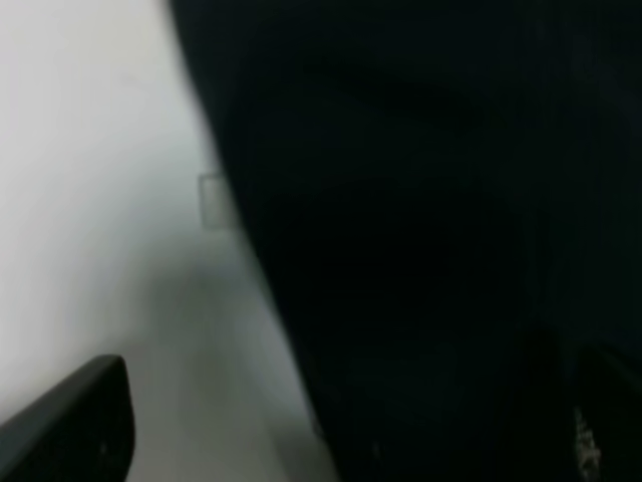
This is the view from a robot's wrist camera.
please estimate depth for the surface at 33,40
Use centimetres. Answer in JSON. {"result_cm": 11.5}
Guess how far the surface at 186,306 is from the lens. Use centimetres. Answer in JSON. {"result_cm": 13.7}
What's the distance to the surface at 53,25 from the camera position? Use centimetres. Answer in JSON. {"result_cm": 11.7}
quick q: the surface at 239,456 under 20 cm from the cam? Answer in JSON. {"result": true}
I'd like the distance from the camera to the surface at 69,124. Use centimetres. Answer in JSON. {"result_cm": 12.0}
